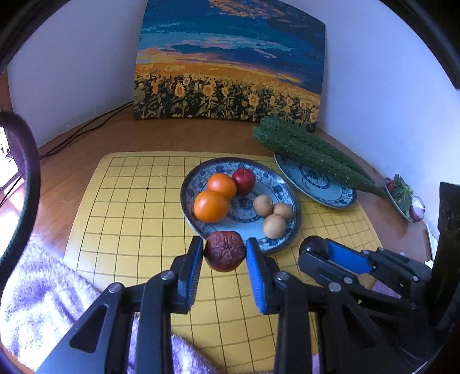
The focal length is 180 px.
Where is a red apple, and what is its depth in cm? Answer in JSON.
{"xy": [243, 177], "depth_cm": 20.5}
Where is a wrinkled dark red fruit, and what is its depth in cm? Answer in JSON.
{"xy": [224, 252], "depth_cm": 11.1}
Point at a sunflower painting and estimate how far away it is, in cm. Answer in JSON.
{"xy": [241, 60], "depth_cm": 31.3}
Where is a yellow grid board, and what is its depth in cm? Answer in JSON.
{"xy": [130, 229], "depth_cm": 16.8}
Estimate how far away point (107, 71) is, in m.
0.268
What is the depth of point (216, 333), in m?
0.117
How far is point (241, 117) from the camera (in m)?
0.388
